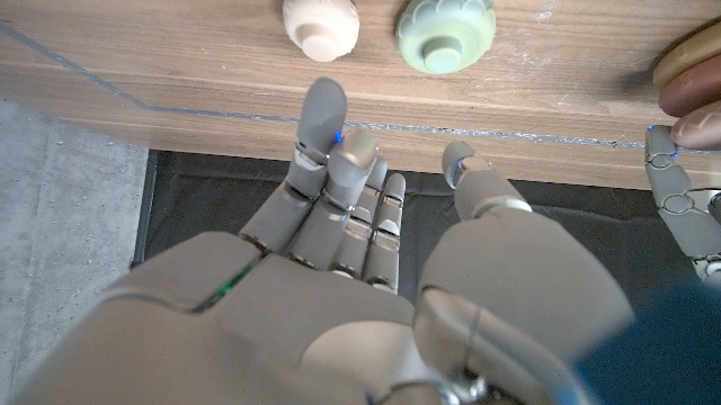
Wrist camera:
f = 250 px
- the surface at column 563, row 172 camera distance: 51.3cm
- depth at the surface at column 197, row 92: 30.1cm
- camera range to the surface at column 132, row 159: 59.0cm
- farther of the surface at column 203, row 91 and the surface at column 660, row 268: the surface at column 660, row 268
